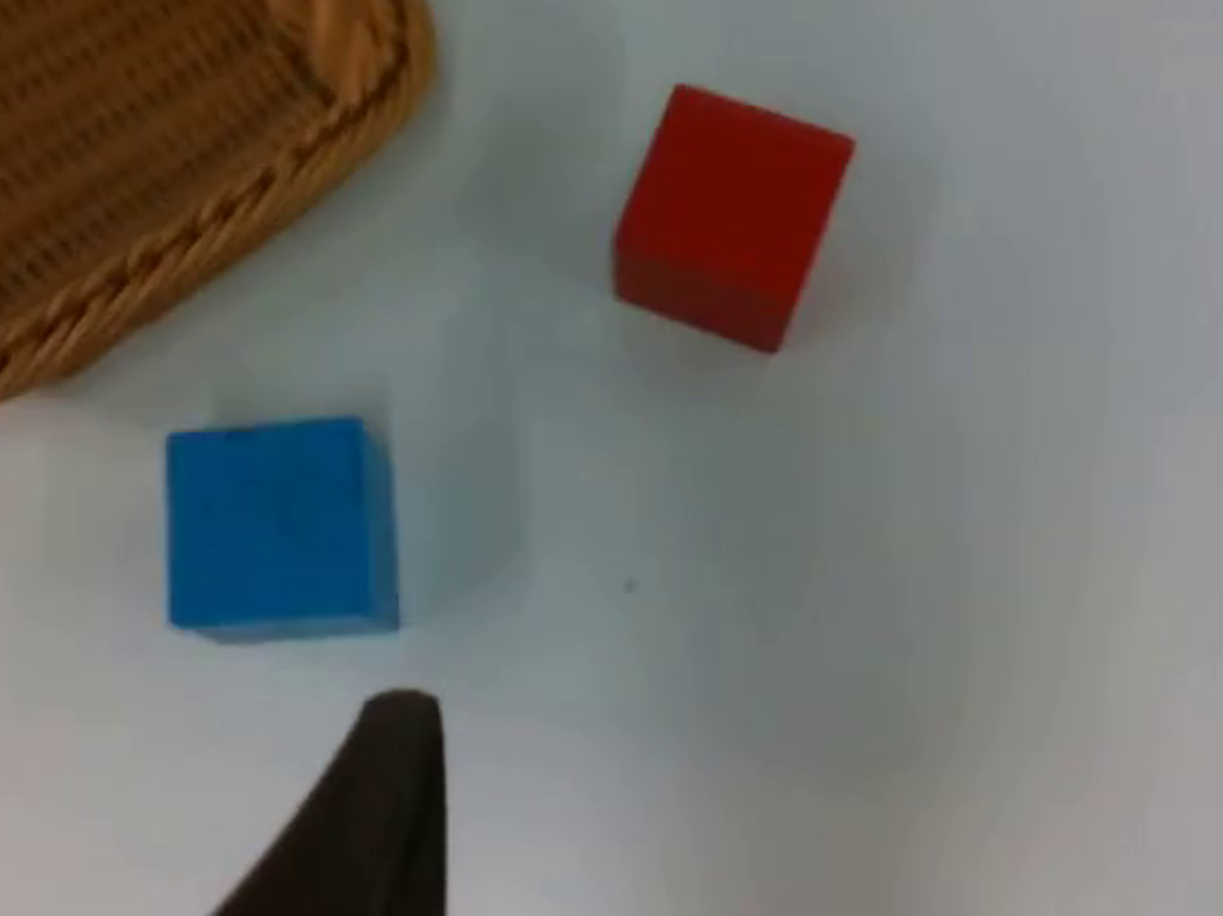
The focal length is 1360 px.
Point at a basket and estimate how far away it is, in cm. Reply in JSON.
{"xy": [86, 66], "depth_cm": 41.2}
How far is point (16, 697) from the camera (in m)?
0.378
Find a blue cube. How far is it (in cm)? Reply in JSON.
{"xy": [278, 511], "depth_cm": 33.4}
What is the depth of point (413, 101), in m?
0.350
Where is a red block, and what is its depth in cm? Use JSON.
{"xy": [726, 211], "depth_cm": 35.0}
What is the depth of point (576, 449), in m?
0.386
